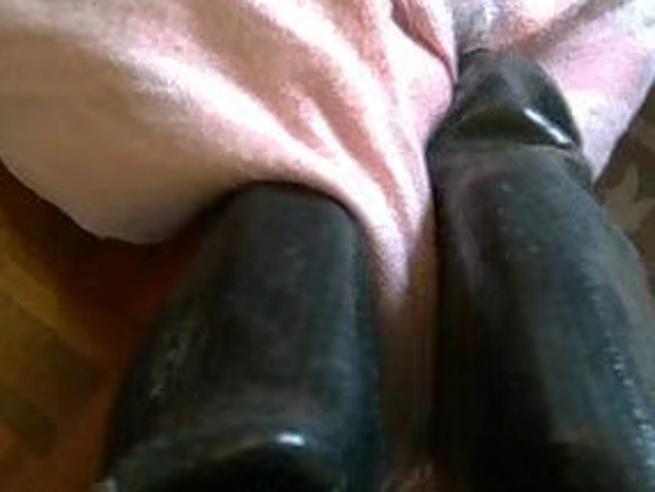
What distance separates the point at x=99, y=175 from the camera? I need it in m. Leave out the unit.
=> 0.073
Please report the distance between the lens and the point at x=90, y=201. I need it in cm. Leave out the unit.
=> 7.5
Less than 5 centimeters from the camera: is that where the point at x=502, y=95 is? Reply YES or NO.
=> NO
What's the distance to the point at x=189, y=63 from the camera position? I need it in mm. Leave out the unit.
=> 73
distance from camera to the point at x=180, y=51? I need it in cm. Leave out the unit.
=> 7.3
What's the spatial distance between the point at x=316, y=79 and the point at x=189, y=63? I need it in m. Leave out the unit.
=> 0.010
